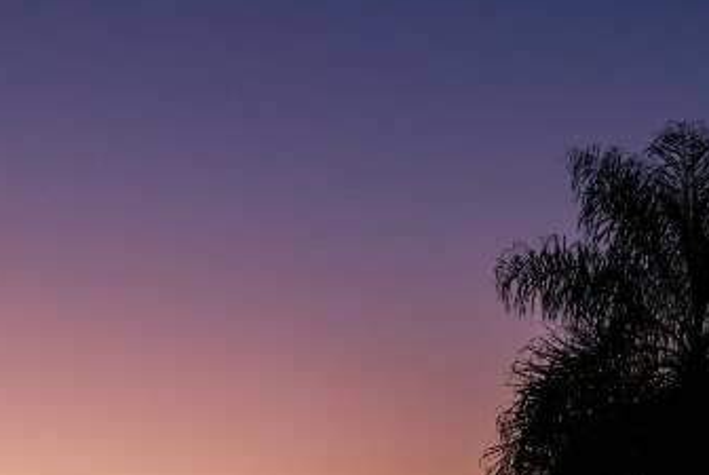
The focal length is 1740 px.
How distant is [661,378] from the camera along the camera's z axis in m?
21.0

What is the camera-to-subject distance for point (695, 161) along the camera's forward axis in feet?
73.6

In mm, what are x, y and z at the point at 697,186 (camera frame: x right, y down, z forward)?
(4406, -652, 22174)

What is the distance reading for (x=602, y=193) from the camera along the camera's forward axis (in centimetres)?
2233

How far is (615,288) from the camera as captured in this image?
70.7 ft

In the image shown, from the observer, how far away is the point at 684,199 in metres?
22.1

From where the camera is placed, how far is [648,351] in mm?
21174

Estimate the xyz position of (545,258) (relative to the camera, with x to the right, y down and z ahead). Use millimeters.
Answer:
(2454, 271, 22242)

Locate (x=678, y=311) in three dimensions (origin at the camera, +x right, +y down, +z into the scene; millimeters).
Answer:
(4004, 912, 21322)

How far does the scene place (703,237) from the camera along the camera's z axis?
21.6 meters

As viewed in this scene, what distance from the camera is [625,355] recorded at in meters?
21.2

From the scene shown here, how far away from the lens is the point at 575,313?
2184 centimetres
